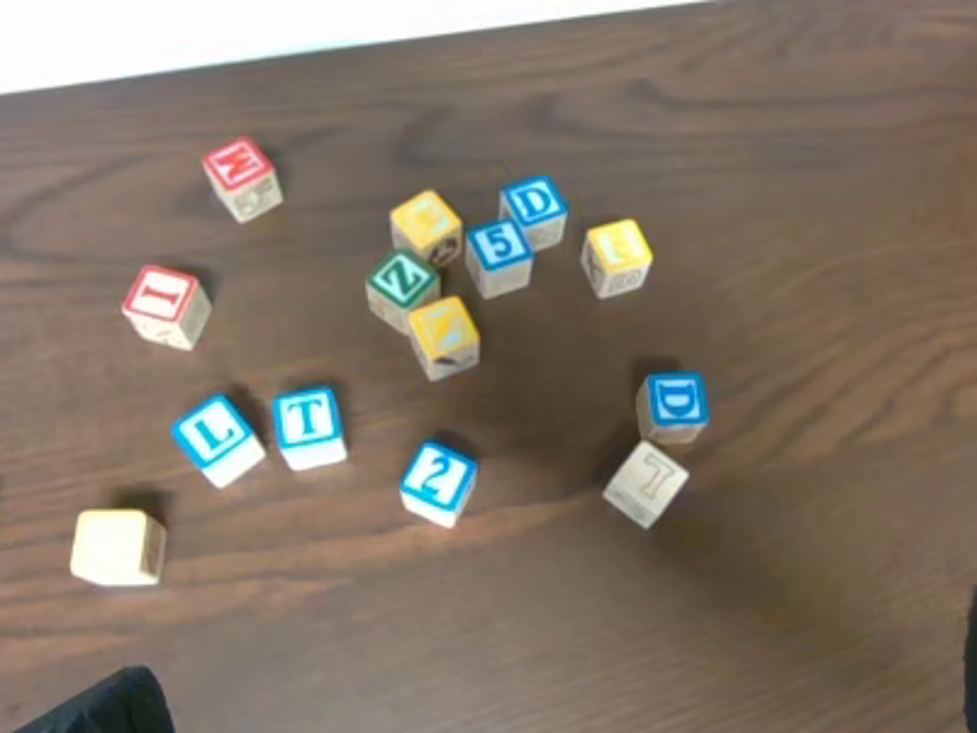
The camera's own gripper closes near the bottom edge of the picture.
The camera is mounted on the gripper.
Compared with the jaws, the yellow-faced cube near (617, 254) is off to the right.
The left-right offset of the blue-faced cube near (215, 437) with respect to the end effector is seventeen centimetres left.
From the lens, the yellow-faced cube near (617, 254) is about forty-six centimetres away.
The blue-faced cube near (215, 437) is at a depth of thirty-nine centimetres.
